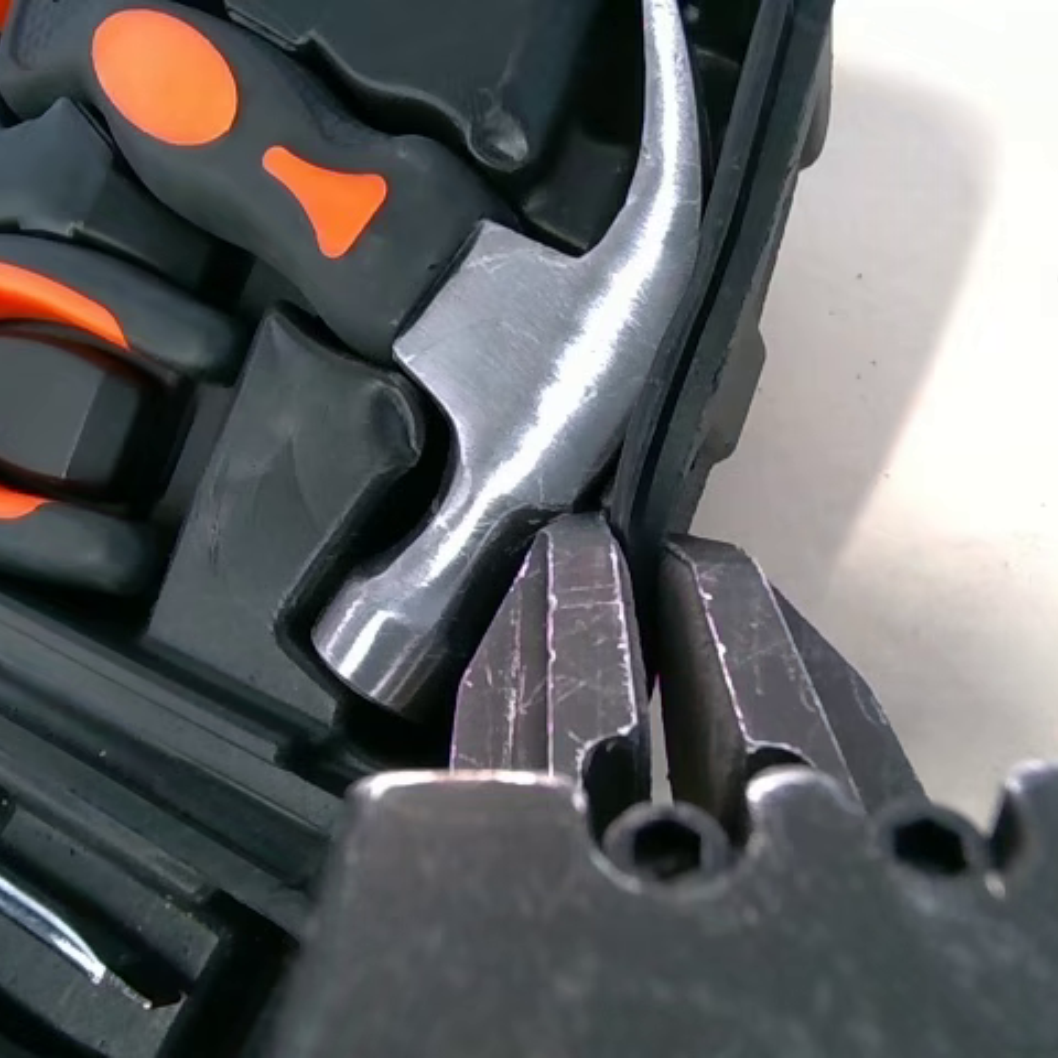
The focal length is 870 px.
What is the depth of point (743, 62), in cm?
10.2
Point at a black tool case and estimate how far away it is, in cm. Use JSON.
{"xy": [157, 781], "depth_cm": 10.2}
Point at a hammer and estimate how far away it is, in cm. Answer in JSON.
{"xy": [534, 342], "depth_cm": 10.0}
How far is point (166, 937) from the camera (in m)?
0.095
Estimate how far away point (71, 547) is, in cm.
10.8
